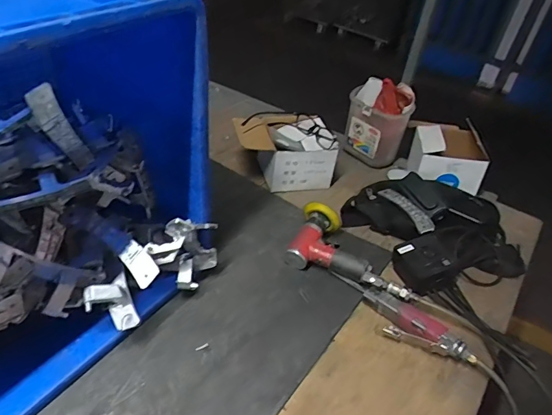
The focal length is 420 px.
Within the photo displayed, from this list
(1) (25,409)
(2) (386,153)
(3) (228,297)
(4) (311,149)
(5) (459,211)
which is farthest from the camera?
(2) (386,153)

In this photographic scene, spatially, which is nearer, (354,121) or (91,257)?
(91,257)

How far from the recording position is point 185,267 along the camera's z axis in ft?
2.052

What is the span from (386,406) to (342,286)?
0.631 feet

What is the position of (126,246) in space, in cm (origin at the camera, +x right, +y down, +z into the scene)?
(-19.2, 5.0, 54.4)

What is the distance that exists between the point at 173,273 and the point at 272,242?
0.195 metres

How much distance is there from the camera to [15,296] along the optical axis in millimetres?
503

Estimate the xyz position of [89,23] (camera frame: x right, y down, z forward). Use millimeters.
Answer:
(-156, -154, 355)

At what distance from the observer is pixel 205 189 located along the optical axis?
589mm

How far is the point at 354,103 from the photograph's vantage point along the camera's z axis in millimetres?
941

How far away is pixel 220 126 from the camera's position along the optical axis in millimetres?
1174

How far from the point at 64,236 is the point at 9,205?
9.2cm

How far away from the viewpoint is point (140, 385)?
0.533m

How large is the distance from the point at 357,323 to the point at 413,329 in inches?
3.09

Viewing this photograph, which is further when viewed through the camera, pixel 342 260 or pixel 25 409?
pixel 342 260

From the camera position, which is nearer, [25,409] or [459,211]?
[25,409]

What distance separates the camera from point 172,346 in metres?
0.583

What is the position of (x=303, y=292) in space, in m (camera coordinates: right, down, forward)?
(0.043, 0.134, 0.666)

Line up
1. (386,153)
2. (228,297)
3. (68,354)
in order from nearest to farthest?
(68,354), (228,297), (386,153)

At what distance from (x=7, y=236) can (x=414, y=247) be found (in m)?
0.580

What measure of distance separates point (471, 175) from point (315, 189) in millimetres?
311

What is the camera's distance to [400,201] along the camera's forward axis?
31.88 inches

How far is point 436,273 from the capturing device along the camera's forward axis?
2.132 feet
